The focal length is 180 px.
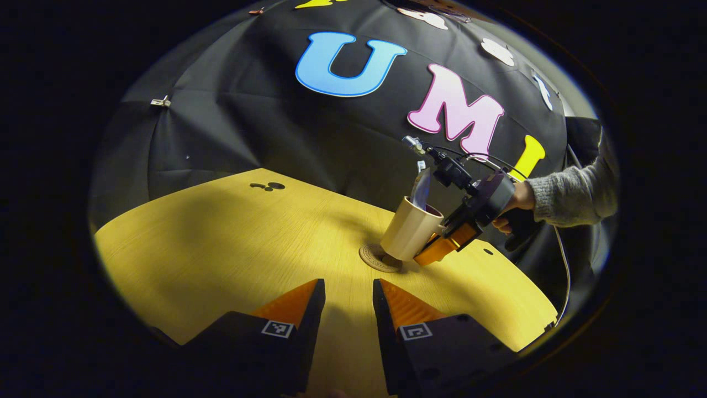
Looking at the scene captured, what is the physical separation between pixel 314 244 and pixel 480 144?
64.5 cm

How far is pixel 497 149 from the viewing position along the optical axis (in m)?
0.481

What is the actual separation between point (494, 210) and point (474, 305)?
0.759 feet

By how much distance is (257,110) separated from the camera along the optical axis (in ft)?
1.480

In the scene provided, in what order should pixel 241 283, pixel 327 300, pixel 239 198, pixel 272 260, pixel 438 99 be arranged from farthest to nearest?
pixel 438 99, pixel 239 198, pixel 272 260, pixel 327 300, pixel 241 283

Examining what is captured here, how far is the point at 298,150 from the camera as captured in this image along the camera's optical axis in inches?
22.30

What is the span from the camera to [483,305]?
0.229 meters

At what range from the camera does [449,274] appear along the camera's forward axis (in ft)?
1.100

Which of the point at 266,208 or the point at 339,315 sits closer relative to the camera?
the point at 339,315

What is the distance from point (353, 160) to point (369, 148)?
0.069m

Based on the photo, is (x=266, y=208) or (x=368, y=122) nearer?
(x=266, y=208)

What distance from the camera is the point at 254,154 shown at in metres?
0.558

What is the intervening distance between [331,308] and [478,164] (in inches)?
26.49

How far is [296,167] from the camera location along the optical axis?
60.9 centimetres

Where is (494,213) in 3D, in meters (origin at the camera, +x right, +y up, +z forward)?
(0.187, -0.015, 0.178)

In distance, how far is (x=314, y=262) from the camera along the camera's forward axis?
0.257 metres

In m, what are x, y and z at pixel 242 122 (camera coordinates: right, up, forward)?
(-0.381, 0.316, 0.462)

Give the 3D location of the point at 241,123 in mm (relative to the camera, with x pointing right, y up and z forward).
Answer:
(-384, 313, 464)

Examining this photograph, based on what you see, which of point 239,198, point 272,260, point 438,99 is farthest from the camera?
point 438,99

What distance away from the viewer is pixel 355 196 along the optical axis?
0.660 m

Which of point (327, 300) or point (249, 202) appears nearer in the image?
point (327, 300)

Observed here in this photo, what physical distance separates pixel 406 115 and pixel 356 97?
0.539 ft

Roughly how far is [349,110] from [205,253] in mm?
528
